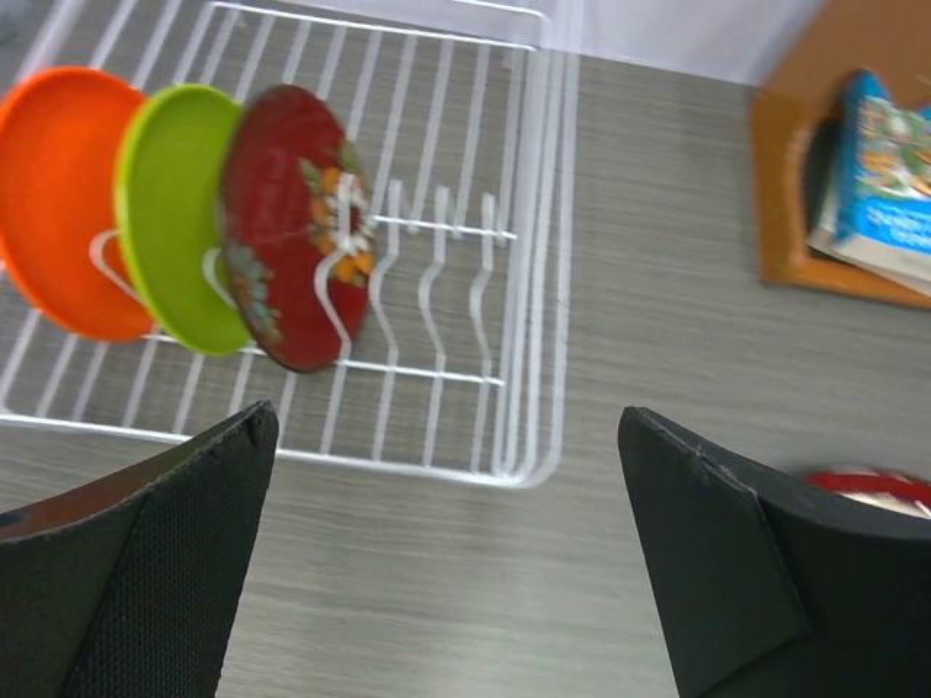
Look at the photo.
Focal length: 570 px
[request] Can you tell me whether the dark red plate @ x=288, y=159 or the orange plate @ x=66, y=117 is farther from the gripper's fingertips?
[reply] orange plate
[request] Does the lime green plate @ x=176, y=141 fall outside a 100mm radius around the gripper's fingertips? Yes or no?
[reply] yes
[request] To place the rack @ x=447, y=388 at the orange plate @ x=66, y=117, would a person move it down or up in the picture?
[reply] up
